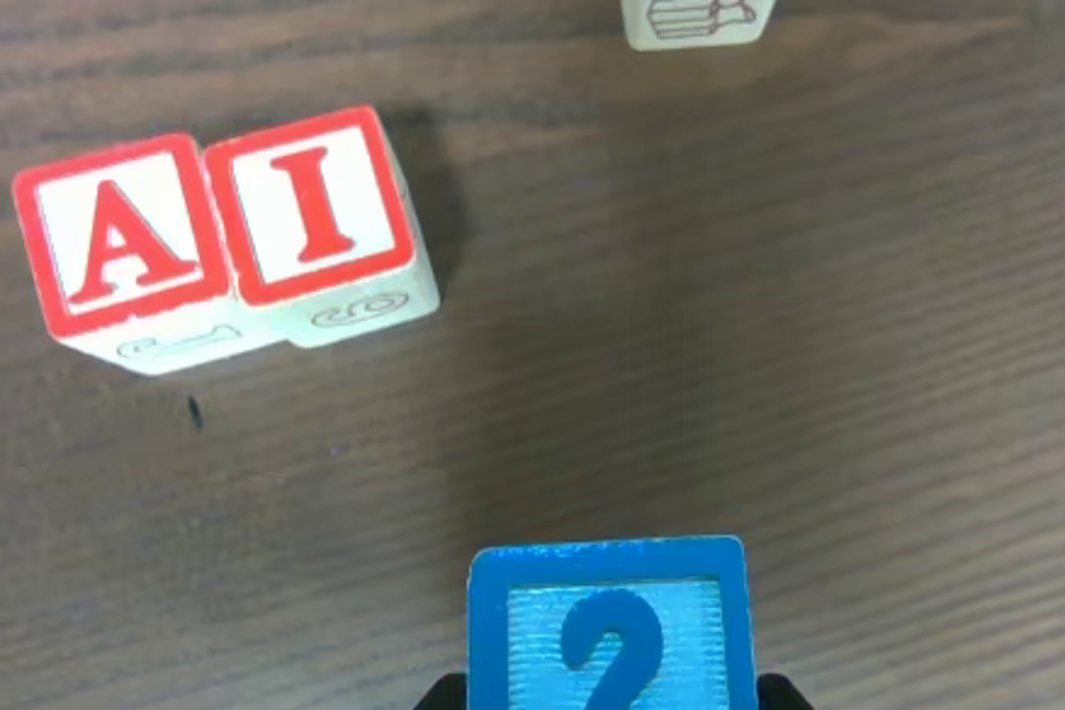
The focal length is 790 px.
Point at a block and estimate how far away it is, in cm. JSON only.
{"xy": [611, 635], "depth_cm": 8.2}
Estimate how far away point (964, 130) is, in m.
0.17
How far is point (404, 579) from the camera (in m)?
0.15
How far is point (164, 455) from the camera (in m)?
0.15
